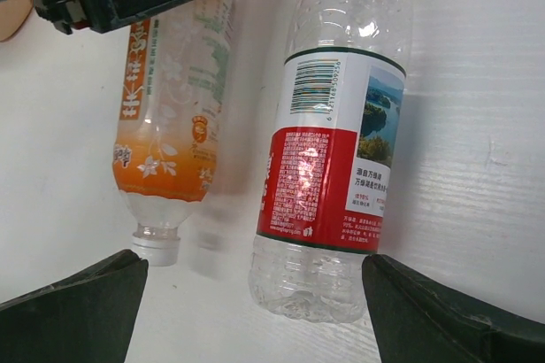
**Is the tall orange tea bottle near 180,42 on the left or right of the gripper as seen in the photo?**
left

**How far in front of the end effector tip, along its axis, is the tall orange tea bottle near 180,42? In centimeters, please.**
13.3 centimeters

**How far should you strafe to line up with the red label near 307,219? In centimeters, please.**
right by 2.4 centimeters

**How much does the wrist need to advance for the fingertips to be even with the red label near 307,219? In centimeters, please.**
2.4 centimeters

